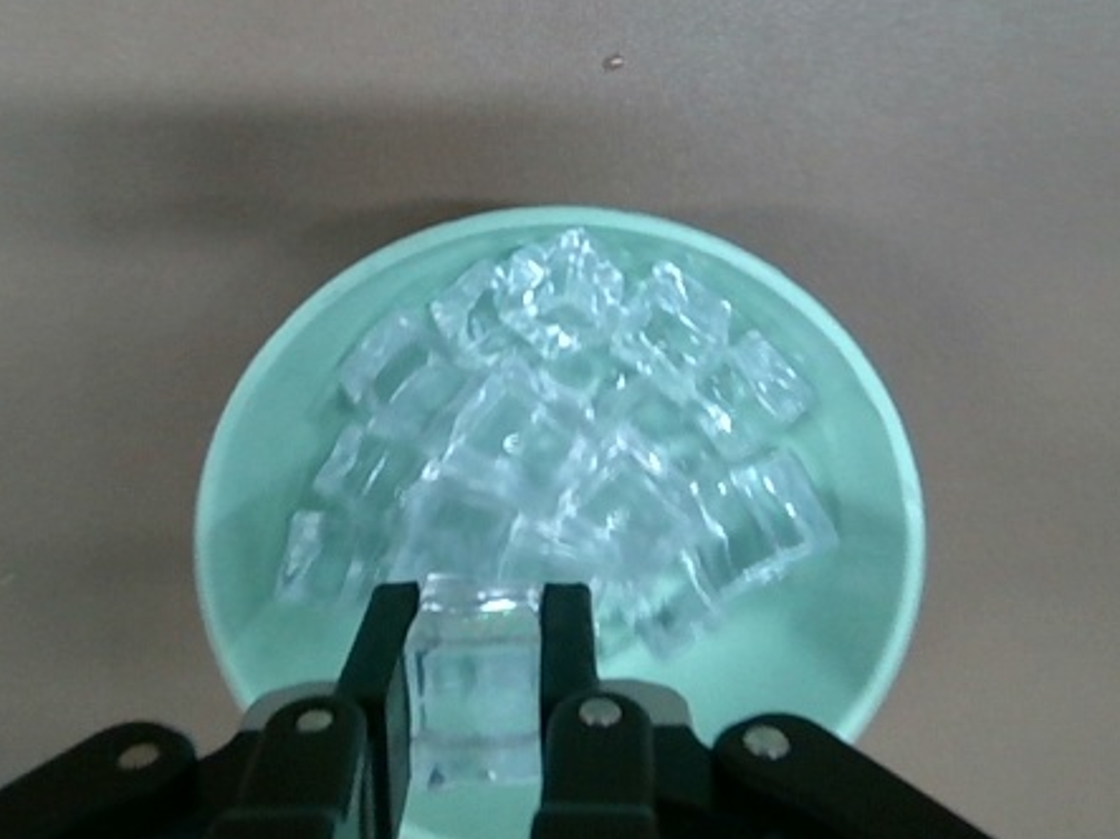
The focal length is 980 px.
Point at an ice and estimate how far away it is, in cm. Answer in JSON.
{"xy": [474, 638], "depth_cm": 14.5}
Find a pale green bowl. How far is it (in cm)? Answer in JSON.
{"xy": [810, 645], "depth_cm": 19.9}
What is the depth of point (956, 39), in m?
0.212
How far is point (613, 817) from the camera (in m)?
0.091
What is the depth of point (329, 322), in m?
0.182
